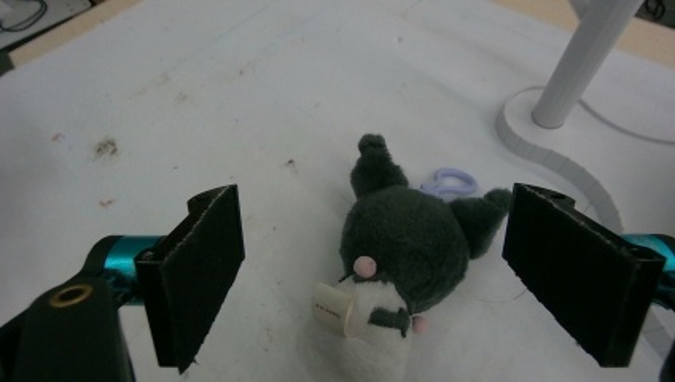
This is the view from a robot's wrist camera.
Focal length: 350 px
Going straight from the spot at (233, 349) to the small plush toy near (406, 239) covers 113 mm.
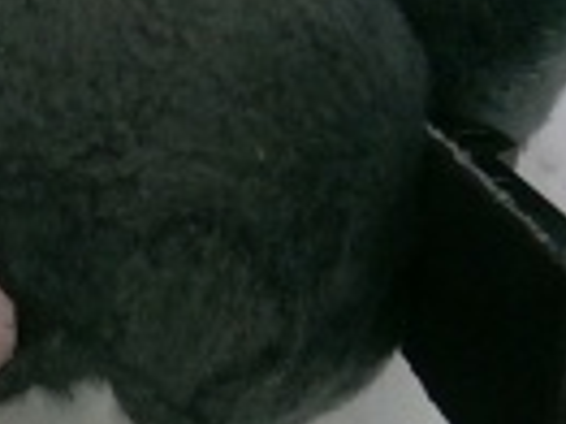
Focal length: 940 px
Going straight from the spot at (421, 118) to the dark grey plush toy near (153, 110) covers 28 mm.
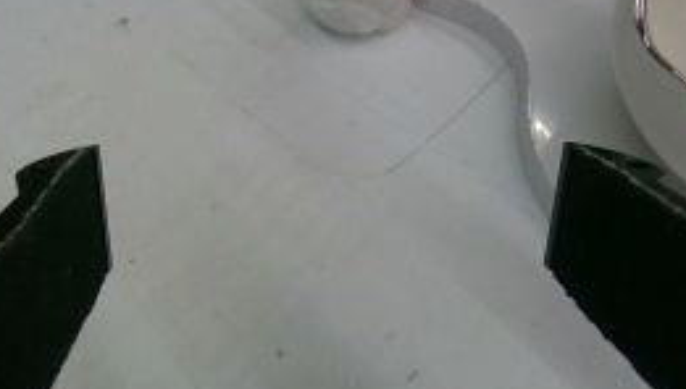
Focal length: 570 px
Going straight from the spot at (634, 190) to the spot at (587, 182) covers 10 mm.
